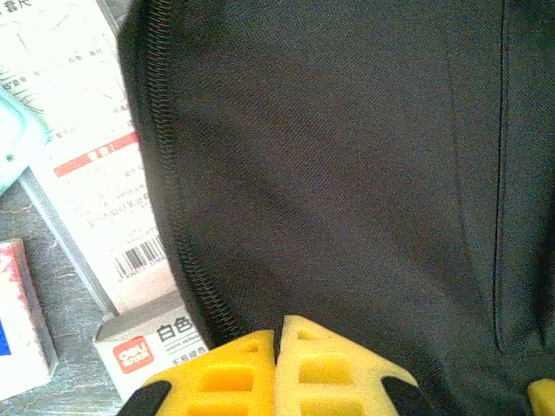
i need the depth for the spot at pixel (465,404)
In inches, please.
8.7 inches.
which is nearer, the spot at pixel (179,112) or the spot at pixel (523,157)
The spot at pixel (179,112).
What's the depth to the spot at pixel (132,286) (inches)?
8.0 inches.
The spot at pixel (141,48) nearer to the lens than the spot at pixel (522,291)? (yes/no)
Yes.
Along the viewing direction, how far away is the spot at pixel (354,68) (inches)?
8.6 inches.
